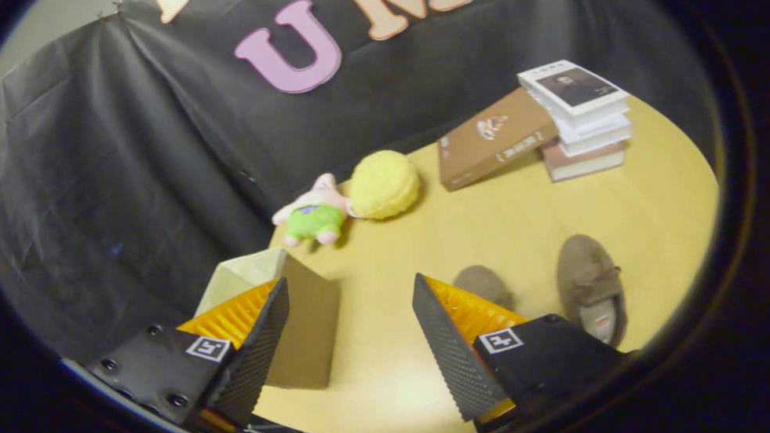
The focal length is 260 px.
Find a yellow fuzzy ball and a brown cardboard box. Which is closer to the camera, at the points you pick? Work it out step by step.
Yellow fuzzy ball: pixel (385, 189), depth ≈ 49.8 cm
Brown cardboard box: pixel (510, 126), depth ≈ 42.9 cm
Depths: 42.9 < 49.8
Closer: brown cardboard box
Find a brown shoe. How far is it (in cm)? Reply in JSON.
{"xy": [479, 280], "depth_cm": 32.1}
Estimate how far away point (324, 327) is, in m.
0.37
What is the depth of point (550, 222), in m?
0.32
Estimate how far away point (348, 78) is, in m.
0.73
